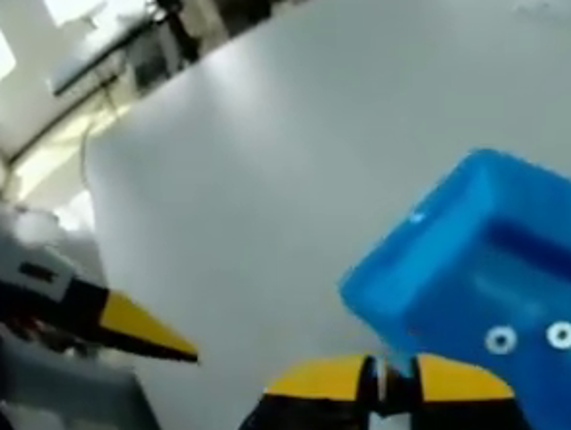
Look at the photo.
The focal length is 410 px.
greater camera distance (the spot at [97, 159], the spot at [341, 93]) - The spot at [97, 159]
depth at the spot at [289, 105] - 46.5 centimetres
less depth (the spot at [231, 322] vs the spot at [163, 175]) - The spot at [231, 322]
